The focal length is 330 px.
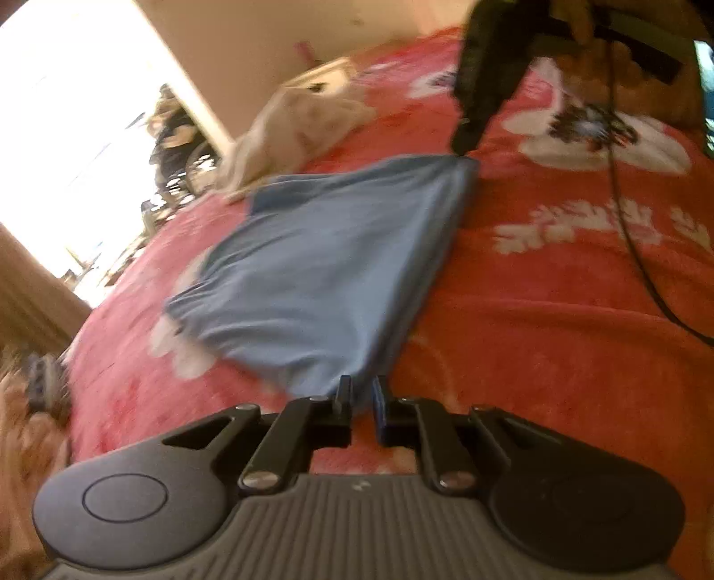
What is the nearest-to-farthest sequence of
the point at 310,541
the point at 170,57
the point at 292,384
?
the point at 310,541
the point at 292,384
the point at 170,57

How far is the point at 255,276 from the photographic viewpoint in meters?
0.29

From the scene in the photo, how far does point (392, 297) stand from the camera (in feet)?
0.65

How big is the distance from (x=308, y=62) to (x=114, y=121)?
7.644 feet

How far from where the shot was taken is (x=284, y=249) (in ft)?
0.99

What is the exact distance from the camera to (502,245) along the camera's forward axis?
209mm

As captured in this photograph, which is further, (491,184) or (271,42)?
(271,42)

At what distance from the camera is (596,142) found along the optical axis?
0.756 ft

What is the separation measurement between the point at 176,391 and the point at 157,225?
2064 millimetres

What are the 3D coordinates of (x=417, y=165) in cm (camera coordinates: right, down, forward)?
(5.2, -12.7, 28.3)

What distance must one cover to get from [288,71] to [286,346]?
1.68 metres

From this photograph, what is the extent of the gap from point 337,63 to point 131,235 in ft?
6.45

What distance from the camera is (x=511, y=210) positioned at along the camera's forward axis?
0.23m

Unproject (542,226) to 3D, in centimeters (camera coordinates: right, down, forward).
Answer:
(12.5, -5.3, 20.0)

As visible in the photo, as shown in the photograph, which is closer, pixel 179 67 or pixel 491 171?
pixel 491 171

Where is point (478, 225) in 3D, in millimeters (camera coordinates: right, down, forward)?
(88, -59, 232)

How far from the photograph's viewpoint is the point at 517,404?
0.14 m

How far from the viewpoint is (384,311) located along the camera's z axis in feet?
0.64

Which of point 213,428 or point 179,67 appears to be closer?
point 213,428

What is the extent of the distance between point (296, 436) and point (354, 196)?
0.870 ft

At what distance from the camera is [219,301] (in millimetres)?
295

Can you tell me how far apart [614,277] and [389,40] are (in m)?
1.47

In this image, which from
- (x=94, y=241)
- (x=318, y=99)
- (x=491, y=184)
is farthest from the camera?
(x=94, y=241)
